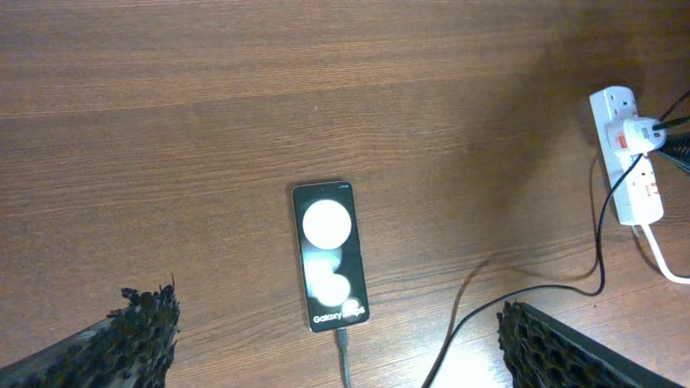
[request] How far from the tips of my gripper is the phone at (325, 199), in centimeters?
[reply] The gap is 31 cm.
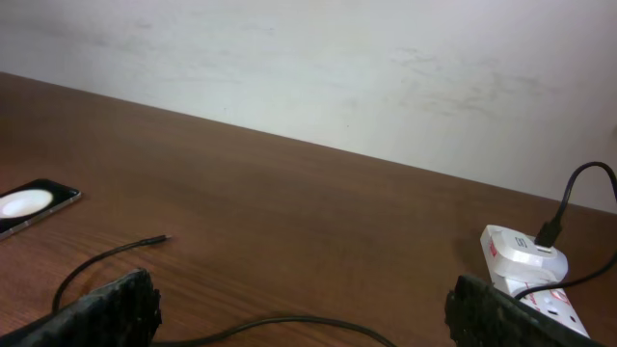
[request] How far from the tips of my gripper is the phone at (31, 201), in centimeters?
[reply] The gap is 43 cm.
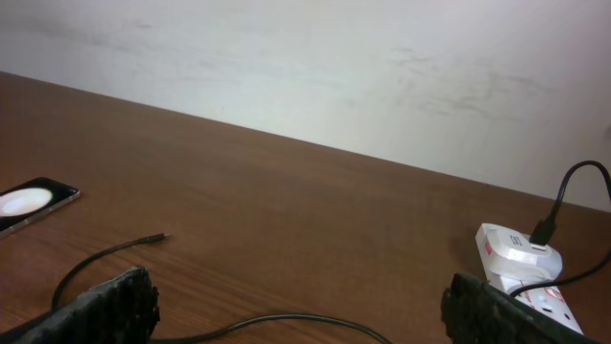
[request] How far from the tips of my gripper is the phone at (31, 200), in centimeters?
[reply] The gap is 43 cm.
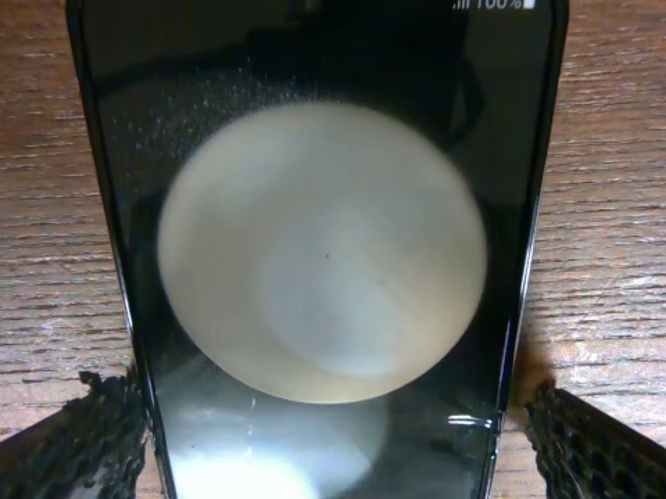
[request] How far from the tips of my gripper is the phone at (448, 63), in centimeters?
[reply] The gap is 7 cm.
